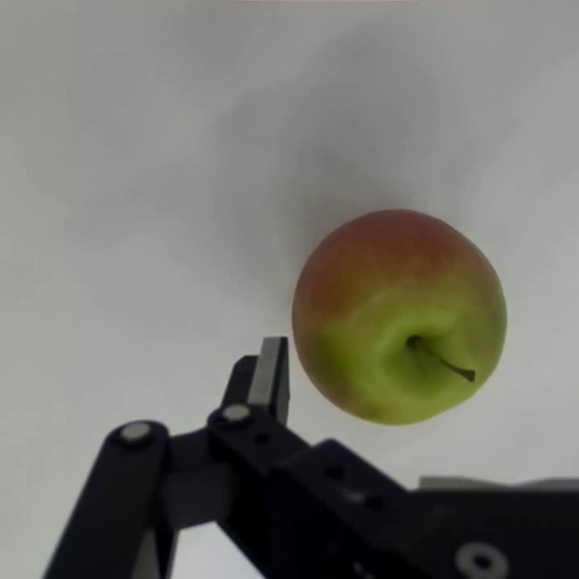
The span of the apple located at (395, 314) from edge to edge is 6.3 cm.
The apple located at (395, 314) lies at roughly 14.7 cm from the camera.
